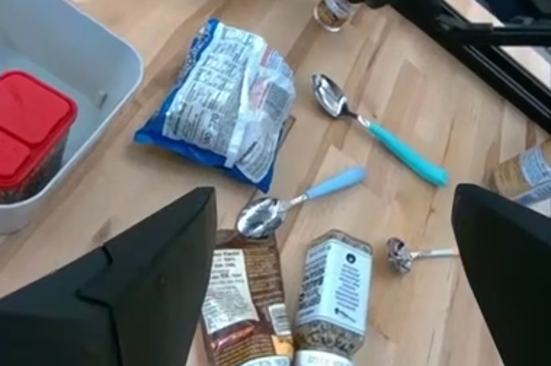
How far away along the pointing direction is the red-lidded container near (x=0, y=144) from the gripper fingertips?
132 mm
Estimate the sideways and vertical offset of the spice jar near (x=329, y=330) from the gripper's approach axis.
right: 15 mm, then down: 202 mm
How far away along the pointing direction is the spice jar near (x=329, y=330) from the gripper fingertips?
171 mm
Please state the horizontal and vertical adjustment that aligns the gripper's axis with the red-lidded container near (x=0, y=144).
left: 166 mm, then down: 40 mm
